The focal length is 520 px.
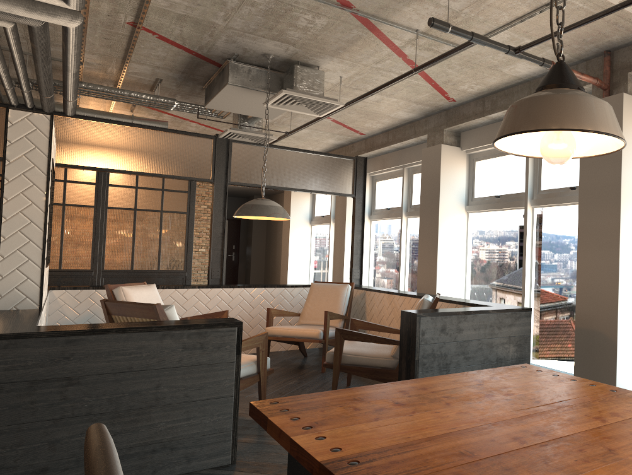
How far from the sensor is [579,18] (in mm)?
3616

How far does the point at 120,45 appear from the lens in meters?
5.63

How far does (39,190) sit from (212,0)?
1771mm

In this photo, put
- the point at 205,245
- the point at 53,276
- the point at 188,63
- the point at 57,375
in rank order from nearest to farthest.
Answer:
the point at 57,375
the point at 188,63
the point at 53,276
the point at 205,245

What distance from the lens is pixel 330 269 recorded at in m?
10.7

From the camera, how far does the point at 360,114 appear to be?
7133mm

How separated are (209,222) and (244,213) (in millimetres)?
7377

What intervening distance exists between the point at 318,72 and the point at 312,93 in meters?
0.23

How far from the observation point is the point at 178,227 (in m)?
8.45

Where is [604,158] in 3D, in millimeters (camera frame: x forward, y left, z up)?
(3998, -2388, 683)

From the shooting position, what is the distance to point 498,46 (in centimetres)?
354

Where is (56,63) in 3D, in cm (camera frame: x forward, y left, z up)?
(643, 252, 177)

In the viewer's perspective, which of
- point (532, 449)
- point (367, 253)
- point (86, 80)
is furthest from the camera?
point (367, 253)

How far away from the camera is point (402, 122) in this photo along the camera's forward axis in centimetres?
729

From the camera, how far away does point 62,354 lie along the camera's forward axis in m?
3.08

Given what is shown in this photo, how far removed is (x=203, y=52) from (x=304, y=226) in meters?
6.49

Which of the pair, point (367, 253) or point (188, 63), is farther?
point (367, 253)

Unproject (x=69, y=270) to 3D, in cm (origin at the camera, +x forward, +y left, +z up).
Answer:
(800, 299, -42)

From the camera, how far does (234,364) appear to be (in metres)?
3.35

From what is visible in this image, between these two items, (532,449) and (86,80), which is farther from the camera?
(86,80)

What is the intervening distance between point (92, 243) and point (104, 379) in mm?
5290

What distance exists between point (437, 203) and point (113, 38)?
3618 millimetres

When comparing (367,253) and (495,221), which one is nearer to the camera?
(495,221)
